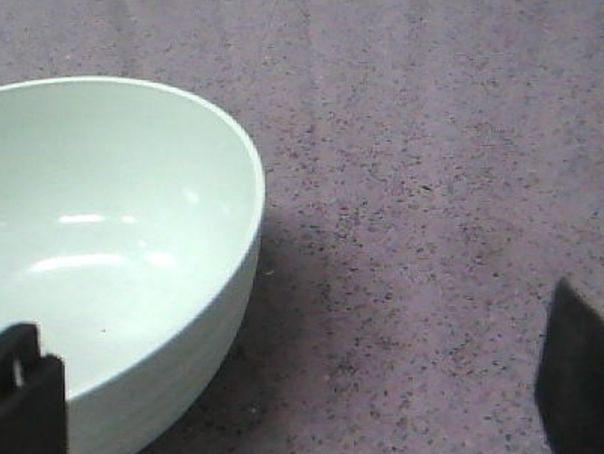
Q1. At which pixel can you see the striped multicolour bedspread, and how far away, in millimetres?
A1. No striped multicolour bedspread in view, so I can't say.

Q2. How far away does the spot at (18, 294) sit from the point where this was shot? Use a full sentence.
A2. The camera is separated from the spot at (18, 294) by 364 mm.

